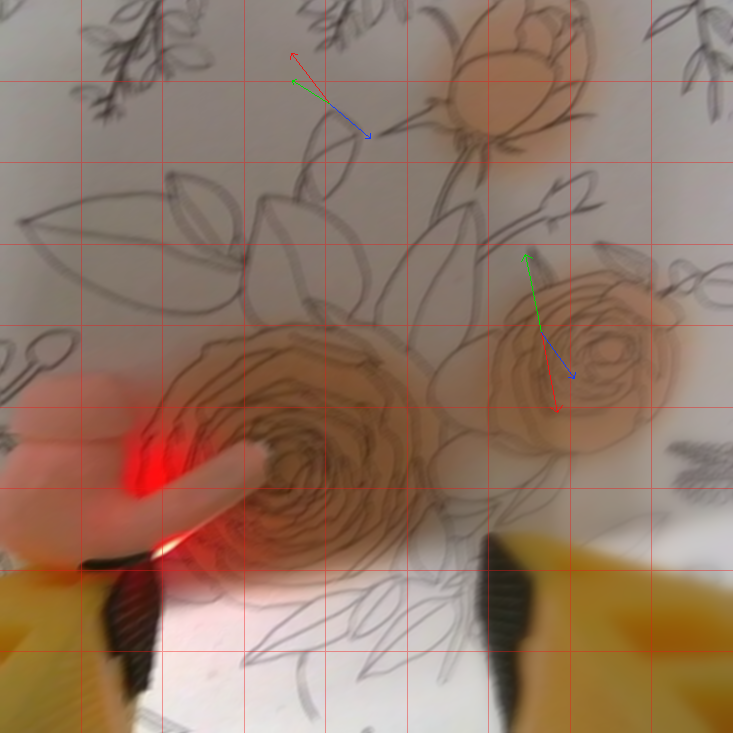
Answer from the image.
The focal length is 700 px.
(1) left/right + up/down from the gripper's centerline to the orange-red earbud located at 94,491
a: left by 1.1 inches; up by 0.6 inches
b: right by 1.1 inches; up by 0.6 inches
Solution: a
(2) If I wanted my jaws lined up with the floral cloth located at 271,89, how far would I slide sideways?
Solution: Left by 0.2 inches.
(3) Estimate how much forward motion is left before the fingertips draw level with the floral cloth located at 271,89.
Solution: 0.5 inches.
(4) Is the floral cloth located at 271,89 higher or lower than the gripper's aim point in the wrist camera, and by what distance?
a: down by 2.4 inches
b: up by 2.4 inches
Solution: b
